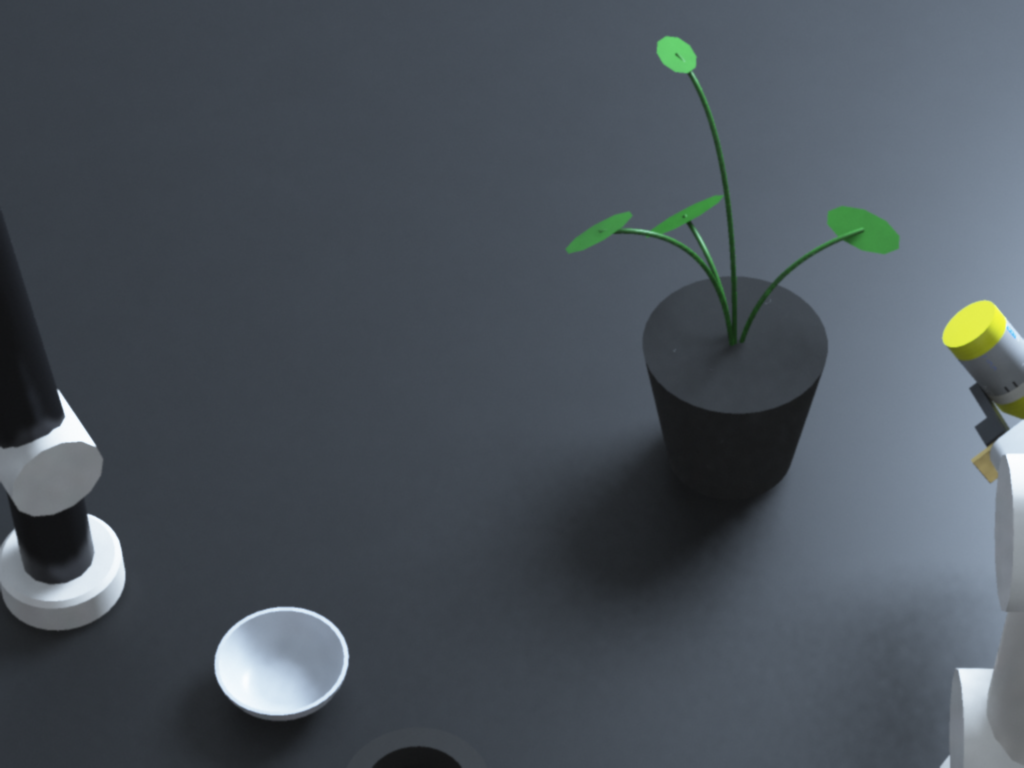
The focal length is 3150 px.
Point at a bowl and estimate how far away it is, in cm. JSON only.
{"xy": [281, 663], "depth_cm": 236.6}
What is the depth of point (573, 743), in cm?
231.7
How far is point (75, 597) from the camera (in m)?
2.373
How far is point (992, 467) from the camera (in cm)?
226.3
